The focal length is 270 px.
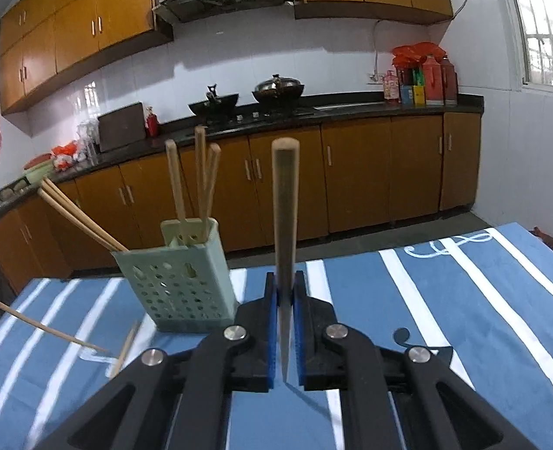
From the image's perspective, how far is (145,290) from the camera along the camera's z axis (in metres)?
0.313

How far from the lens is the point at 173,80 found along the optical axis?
5.385 ft

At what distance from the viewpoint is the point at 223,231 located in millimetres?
1573

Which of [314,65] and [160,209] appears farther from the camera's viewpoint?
[314,65]

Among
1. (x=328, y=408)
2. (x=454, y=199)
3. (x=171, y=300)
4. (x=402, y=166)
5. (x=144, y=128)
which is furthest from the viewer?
(x=144, y=128)

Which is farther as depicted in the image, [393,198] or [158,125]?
[158,125]

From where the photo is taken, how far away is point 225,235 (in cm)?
158.8

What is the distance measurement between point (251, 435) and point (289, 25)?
210.9 centimetres

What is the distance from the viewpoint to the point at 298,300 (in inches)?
3.87

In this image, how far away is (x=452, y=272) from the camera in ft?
1.208

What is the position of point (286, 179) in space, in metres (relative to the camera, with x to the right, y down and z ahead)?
(0.003, -0.013, 0.078)

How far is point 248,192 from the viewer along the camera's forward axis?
1.470 m

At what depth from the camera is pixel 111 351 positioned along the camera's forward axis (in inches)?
12.29

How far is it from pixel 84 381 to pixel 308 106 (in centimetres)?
188.9

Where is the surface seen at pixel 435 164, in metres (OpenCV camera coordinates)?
(1.014, -0.381, 1.459)

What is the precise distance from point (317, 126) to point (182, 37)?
4.070 ft

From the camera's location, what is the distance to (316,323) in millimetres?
87

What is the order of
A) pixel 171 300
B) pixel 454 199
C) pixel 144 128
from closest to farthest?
pixel 171 300
pixel 454 199
pixel 144 128

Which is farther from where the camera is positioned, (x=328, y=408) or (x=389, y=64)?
(x=389, y=64)

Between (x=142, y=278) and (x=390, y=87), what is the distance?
2.023 metres

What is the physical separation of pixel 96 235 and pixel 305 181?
1.291m

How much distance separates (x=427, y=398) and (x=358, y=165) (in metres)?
1.508

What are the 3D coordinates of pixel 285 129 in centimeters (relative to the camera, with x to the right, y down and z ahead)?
(4.5, -50.0, 133.4)
